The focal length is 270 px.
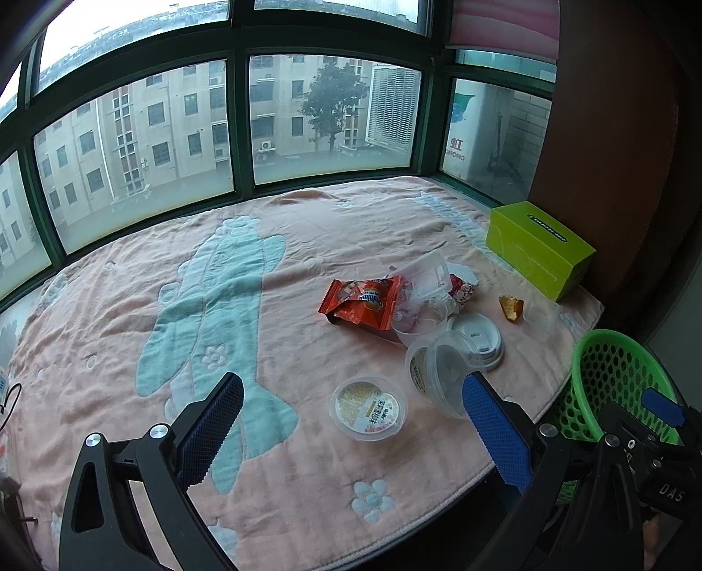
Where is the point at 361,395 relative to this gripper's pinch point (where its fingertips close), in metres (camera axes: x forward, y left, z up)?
(0.111, -0.011, -0.055)

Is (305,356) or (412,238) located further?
(412,238)

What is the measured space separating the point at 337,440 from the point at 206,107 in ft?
2.354

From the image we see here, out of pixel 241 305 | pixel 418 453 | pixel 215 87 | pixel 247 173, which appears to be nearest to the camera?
pixel 418 453

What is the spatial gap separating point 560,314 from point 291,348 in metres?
0.444

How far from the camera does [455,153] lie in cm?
98.0

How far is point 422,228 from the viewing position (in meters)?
0.541

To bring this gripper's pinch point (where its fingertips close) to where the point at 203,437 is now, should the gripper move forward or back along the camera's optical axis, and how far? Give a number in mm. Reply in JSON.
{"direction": "back", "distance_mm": 60}

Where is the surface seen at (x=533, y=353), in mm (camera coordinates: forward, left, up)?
(307, -254, -75)

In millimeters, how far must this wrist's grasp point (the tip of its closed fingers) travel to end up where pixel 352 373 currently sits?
164

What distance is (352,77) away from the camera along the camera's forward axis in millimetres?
576

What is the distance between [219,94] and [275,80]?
145mm

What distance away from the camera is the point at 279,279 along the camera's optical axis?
39.6cm

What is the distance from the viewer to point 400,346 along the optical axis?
31.7 centimetres

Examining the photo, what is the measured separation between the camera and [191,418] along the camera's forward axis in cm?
7.2

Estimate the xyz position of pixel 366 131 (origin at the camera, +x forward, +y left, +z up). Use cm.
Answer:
(72.3, -5.0, 51.9)

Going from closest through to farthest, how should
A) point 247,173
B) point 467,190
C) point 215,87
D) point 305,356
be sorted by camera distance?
point 305,356 < point 215,87 < point 247,173 < point 467,190

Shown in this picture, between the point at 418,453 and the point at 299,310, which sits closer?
the point at 418,453

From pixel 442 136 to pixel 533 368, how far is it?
84.1 cm

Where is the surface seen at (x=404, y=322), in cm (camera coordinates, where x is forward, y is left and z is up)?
(33.5, -6.8, -3.0)

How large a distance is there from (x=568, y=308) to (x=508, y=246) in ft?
0.566

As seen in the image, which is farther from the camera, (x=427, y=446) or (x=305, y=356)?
(x=305, y=356)

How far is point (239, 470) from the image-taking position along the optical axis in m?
0.198

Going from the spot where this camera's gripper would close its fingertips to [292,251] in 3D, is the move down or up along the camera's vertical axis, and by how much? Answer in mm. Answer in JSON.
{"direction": "up", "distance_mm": 118}

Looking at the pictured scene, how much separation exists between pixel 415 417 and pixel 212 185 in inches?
27.38

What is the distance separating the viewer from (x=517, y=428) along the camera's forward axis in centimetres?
6.6

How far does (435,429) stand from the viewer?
23.8 cm
